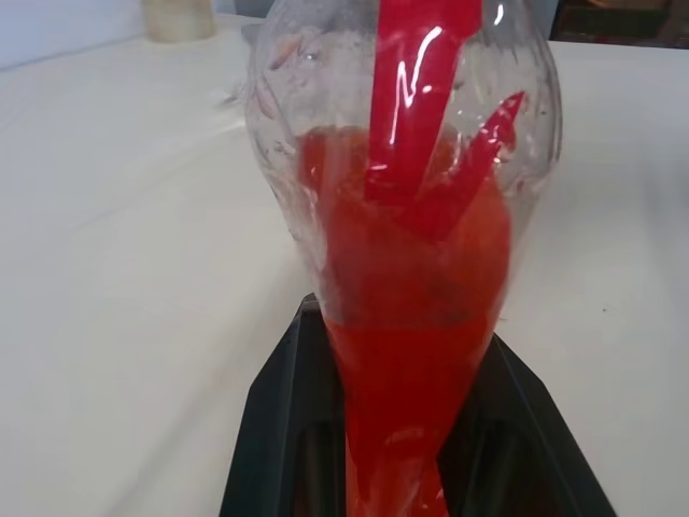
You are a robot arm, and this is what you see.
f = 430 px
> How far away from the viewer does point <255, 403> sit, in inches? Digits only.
2.5
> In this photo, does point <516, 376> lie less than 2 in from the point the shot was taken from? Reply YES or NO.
NO
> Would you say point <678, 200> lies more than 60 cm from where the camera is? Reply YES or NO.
NO
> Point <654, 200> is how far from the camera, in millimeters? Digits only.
264
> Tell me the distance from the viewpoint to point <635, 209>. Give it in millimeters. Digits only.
256
